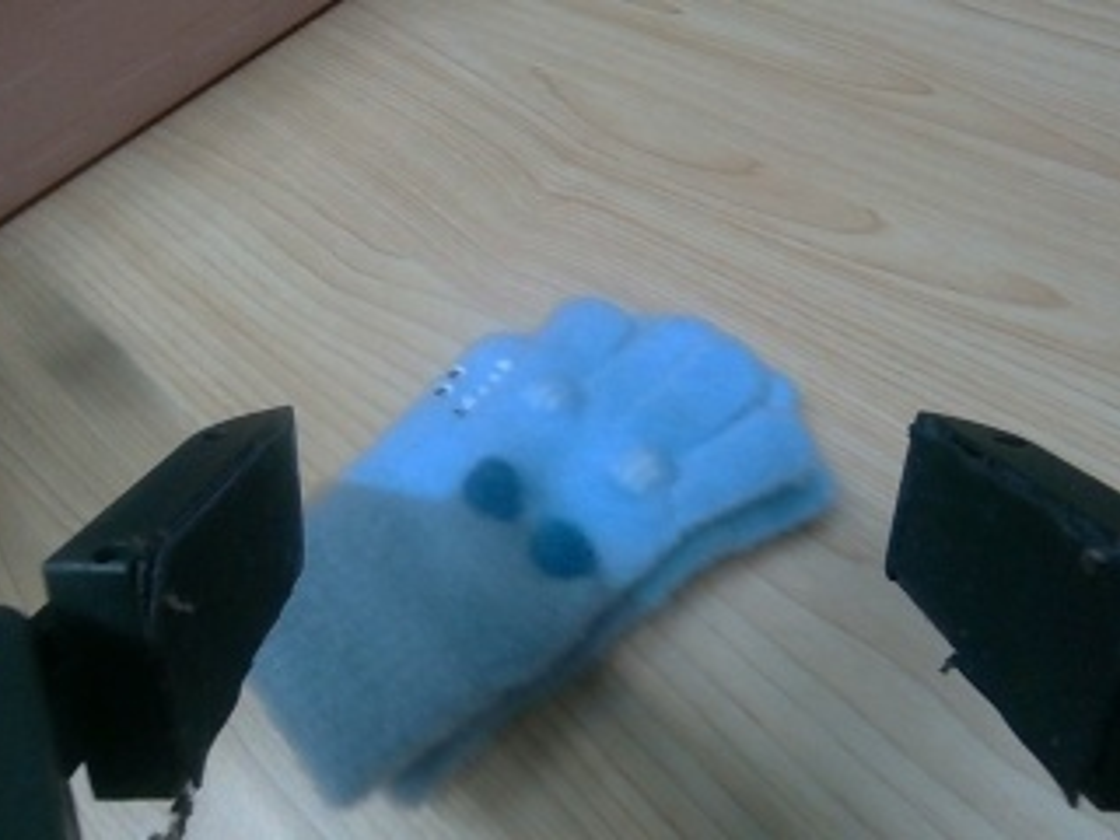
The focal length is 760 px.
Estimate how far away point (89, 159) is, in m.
0.287
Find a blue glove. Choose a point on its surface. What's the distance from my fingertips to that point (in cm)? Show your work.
Where the fingertips would meet: pixel (580, 463), depth ≈ 11.2 cm
Blue glove: pixel (568, 509), depth ≈ 15.9 cm
Forward = object depth - fingertip depth = 15.9 - 11.2 = 4.7 cm
Right of the fingertips ≈ 0.1 cm
Down from the fingertips ≈ 1.2 cm
Straight-line distance = sqrt(forward^2 + right^2 + down^2) = sqrt(4.7^2 + 0.1^2 + 1.2^2) = 4.9 cm
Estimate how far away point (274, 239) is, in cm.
25.2
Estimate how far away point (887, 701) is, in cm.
15.2
